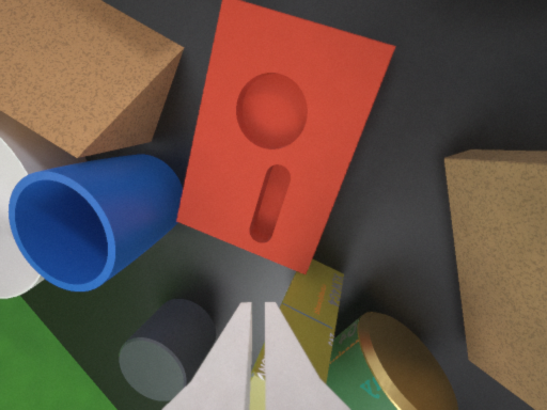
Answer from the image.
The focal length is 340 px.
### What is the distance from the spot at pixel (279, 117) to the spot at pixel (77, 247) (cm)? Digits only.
15

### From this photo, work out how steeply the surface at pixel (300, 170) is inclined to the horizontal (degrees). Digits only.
0

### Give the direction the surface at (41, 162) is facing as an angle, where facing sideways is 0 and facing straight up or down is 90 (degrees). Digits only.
7

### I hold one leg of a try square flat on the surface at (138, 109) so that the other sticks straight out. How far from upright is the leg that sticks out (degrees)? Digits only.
90

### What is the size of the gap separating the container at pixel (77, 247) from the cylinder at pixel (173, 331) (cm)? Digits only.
5

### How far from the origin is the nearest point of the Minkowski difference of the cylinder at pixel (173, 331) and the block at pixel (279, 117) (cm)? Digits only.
8

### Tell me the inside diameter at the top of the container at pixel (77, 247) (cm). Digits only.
6

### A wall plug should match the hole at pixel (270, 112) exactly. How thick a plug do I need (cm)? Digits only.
4

